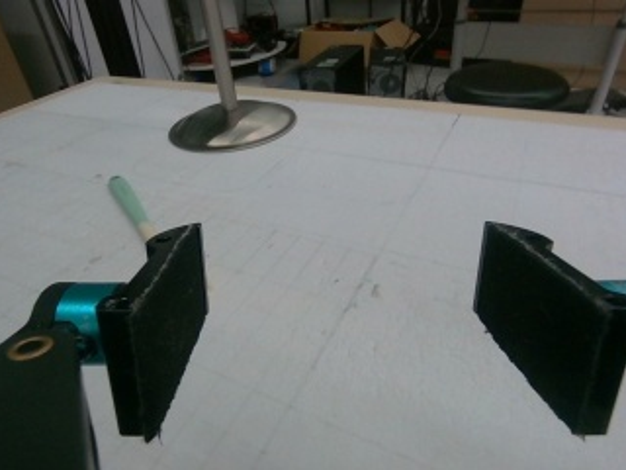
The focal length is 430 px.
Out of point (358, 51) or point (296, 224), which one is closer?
point (296, 224)

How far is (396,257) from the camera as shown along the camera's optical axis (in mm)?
280

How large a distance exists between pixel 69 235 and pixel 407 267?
0.258 meters

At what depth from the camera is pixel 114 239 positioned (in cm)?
31.9

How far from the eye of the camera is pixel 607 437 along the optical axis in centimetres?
18.0

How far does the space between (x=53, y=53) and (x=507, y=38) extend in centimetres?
201.6

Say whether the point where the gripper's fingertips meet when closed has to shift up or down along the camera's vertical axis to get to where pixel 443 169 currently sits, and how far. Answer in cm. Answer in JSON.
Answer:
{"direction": "up", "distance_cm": 6.3}

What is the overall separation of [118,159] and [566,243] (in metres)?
0.410

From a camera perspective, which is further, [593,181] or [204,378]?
[593,181]

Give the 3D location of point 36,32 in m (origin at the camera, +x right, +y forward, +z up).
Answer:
(-1.262, 1.876, 0.925)

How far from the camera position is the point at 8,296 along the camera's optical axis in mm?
273

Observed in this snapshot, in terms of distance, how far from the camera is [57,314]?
73 millimetres

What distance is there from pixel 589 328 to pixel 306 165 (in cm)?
34.1

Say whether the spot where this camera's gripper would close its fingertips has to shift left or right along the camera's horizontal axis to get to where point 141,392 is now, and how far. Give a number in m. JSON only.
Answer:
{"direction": "left", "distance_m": 0.033}

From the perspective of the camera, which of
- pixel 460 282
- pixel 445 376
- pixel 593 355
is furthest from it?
pixel 460 282

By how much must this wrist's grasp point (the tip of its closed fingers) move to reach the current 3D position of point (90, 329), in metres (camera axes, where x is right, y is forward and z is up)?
(-0.043, -0.041, -0.010)

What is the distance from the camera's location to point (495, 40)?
1.808m

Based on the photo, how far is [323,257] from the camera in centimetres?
28.5

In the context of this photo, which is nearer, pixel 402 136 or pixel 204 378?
pixel 204 378

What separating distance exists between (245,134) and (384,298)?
275mm

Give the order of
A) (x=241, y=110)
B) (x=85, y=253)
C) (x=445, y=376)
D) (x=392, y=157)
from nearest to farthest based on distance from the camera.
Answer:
1. (x=445, y=376)
2. (x=85, y=253)
3. (x=392, y=157)
4. (x=241, y=110)

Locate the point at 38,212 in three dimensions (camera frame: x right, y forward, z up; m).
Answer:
(-0.240, 0.360, 0.020)

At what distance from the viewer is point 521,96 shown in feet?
3.507

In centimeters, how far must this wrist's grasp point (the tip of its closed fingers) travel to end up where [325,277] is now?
15.8

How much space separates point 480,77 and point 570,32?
0.768m

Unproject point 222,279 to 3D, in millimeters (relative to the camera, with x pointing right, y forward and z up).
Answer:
(-59, 274, -28)

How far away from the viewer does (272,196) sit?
354 millimetres
